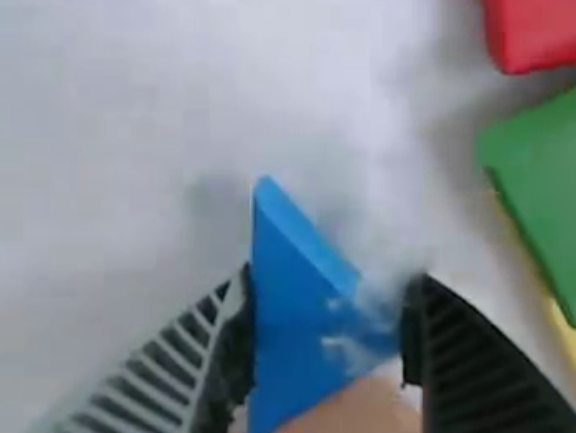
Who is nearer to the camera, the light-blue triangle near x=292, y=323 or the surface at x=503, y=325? the light-blue triangle near x=292, y=323
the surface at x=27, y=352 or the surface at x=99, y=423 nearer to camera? the surface at x=99, y=423
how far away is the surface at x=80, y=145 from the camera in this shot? approx. 12 centimeters
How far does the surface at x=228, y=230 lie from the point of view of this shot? approx. 13 centimeters
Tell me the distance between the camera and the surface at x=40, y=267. approx. 13 centimeters
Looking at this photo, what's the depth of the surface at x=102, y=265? approx. 13 centimeters
